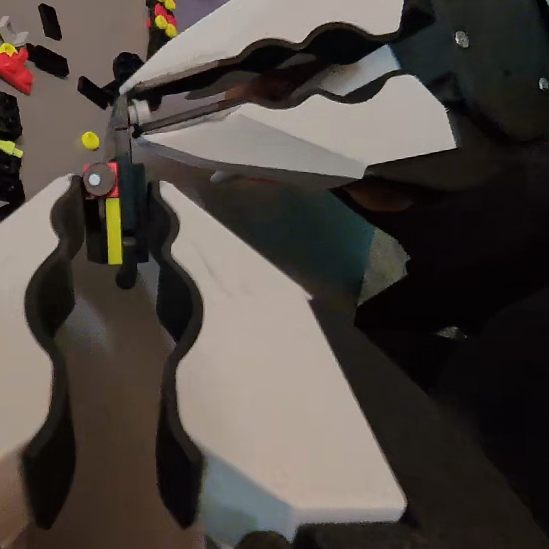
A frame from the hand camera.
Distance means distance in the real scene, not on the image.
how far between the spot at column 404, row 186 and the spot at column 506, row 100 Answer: approx 5.3cm
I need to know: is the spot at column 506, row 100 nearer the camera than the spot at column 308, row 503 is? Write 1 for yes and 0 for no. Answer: 0
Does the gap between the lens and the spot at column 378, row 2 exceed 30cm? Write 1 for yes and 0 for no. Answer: 0
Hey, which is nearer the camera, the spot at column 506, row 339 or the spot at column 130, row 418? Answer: The spot at column 130, row 418.
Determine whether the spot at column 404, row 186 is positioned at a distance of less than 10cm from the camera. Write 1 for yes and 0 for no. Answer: 0
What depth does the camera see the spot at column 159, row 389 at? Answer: Its depth is about 21.6cm.
